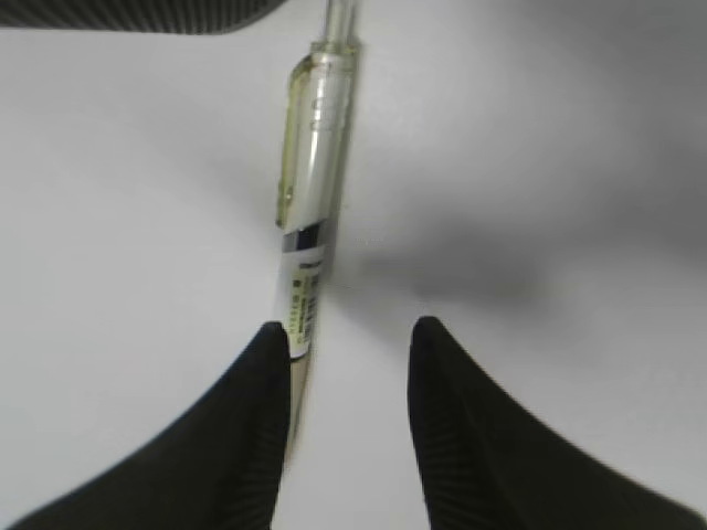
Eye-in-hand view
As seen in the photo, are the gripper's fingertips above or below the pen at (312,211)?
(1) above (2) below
2

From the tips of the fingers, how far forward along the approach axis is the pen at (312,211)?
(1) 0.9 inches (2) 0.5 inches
1

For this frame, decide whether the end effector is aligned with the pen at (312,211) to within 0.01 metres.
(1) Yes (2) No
2

